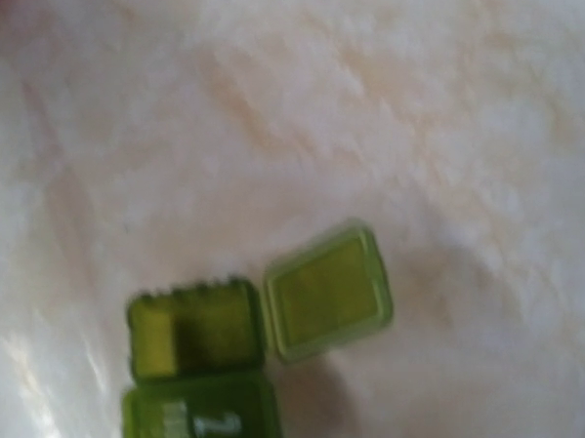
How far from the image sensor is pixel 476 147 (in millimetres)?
178

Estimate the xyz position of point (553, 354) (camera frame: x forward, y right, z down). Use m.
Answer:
(0.144, 0.083, 0.043)

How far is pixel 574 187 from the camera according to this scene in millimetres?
165

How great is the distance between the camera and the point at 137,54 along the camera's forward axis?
224 mm

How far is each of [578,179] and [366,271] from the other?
0.100 metres

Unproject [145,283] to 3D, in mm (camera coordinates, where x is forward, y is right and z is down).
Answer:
(175, -53, 23)

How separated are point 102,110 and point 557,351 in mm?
204

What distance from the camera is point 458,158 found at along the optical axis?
17.7 cm

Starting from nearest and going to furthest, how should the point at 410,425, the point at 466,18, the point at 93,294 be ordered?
1. the point at 410,425
2. the point at 93,294
3. the point at 466,18

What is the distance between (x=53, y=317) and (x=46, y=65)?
13.3cm

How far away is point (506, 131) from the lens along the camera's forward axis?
0.586ft

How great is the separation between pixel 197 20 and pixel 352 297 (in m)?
0.164

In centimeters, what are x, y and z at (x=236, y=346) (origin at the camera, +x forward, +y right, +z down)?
(13.7, -1.6, 3.6)

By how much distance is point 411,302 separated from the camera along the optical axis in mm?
158

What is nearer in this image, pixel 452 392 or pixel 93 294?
pixel 452 392

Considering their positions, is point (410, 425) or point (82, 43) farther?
point (82, 43)

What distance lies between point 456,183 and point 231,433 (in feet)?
0.370

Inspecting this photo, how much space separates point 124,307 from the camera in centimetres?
17.2

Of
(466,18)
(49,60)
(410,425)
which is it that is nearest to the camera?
(410,425)

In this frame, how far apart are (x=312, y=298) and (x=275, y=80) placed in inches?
4.21

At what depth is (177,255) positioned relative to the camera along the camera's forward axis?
17.7 cm

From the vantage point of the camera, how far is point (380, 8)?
0.214m

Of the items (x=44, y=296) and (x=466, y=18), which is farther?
(x=466, y=18)
